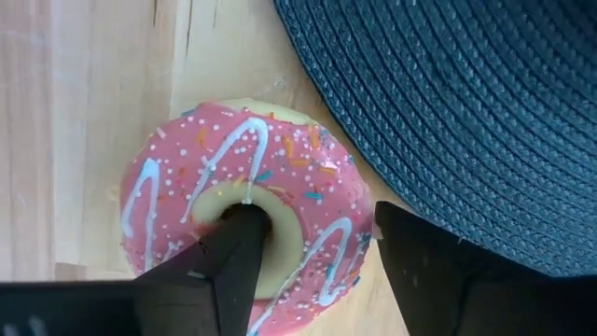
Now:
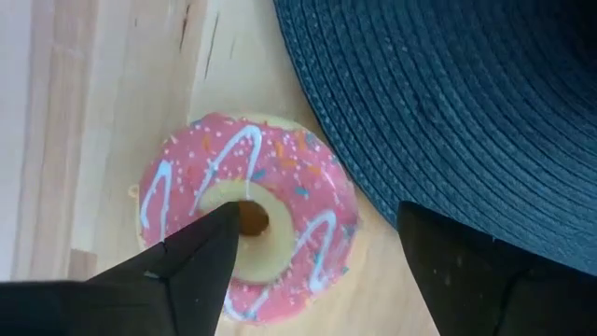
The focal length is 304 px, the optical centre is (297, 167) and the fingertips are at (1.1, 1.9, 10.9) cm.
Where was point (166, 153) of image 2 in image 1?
[152, 150]
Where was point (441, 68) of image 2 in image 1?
[457, 23]
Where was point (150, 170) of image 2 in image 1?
[133, 170]
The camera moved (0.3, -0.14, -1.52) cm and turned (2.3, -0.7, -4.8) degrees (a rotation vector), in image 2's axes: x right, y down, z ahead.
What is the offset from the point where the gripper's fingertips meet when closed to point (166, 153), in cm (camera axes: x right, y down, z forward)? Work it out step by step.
Match in image 1: (152, 150)
Lens distortion: small
Without the rotation = (152, 150) rotated by (-2.3, 0.7, 4.8) degrees = (158, 150)
Disparity in x = 158 - 166 = -8 px, too small to triangulate
Depth by eye ~ 10.4 cm
Right of the camera = (x - centre x) * depth / focal length = (166 - 297) * 10.4 / 304 = -4.5 cm
Down from the camera = (y - centre y) * depth / focal length = (153 - 167) * 10.4 / 304 = -0.5 cm
Offset = (right, down, depth) - fingertips = (-4.5, -0.5, 10.4) - (1.1, 1.9, 10.9) = (-5.6, -2.4, -0.5) cm
Would the fingertips close on that exact spot? no
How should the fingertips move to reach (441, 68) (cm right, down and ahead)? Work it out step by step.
Match in image 1: (457, 23)
Lens distortion: small
Without the rotation = (457, 23) rotated by (-2.3, 0.7, 4.8) degrees = (470, 51)
Disparity in x = 470 - 441 = 29 px
Pixels from centre = 470 - 297 = 173 px
Depth = (focal length * move right - pixels from centre * move ahead) / disparity = (304 * 0.3 - 173 * (-1.52)) / 29 = (91.2 - (-262.96)) / 29 = 354.16 / 29 = 12.2 cm
Right of the camera = (x - centre x) * depth / focal length = (441 - 297) * 12.2 / 304 = 5.8 cm
Down from the camera = (y - centre y) * depth / focal length = (68 - 167) * 12.2 / 304 = -4.0 cm
Offset = (right, down, depth) - fingertips = (5.8, -4.0, 12.2) - (1.1, 1.9, 10.9) = (4.7, -5.9, 1.3) cm
Would the fingertips close on that exact spot? no
